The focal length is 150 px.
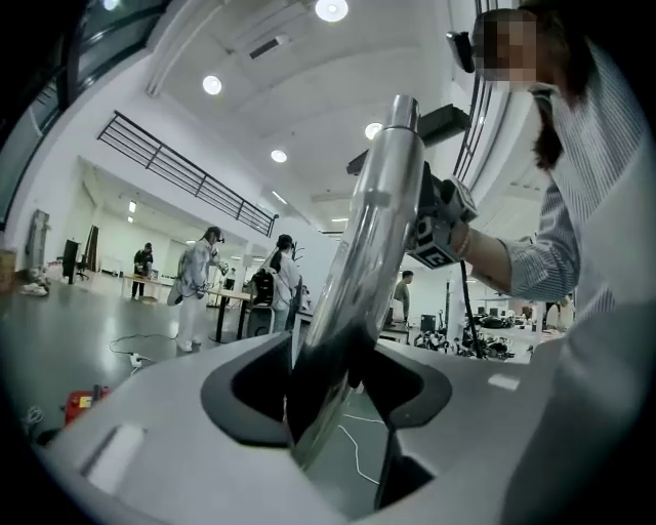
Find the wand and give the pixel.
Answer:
[373,236]

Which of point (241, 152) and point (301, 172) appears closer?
point (241, 152)

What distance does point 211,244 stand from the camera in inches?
66.97

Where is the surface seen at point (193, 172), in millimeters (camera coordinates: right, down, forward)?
(-3735, -2430, 3145)

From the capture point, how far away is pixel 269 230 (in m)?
6.119

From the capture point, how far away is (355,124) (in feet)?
12.399

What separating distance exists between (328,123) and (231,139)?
3.374 meters

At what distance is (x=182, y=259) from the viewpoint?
4.638 feet

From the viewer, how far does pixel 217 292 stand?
1869 mm

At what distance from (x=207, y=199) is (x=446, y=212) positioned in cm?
544.2

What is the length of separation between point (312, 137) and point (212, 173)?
3.394 meters

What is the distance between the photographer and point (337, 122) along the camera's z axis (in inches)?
148.49

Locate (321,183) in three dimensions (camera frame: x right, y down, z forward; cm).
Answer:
(-28.4, -348.8, 656.8)

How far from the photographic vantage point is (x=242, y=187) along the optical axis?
16.115 feet

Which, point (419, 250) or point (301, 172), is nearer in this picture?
point (419, 250)

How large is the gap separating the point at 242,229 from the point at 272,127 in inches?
139.88

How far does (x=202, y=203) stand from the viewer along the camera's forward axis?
353.5 centimetres

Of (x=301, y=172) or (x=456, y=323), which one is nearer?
(x=456, y=323)
